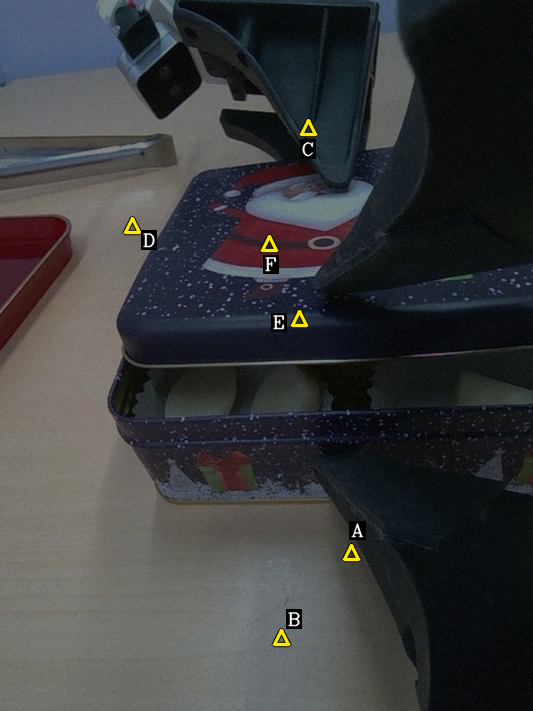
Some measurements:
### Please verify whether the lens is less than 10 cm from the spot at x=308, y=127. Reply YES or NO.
NO

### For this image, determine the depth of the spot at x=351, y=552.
Approximately 15.8 cm

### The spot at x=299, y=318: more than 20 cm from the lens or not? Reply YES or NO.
NO

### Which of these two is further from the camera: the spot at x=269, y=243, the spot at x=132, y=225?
The spot at x=132, y=225

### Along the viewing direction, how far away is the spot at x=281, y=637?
Approximately 14.3 cm

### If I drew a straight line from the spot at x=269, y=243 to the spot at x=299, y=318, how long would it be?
Approximately 5.1 cm

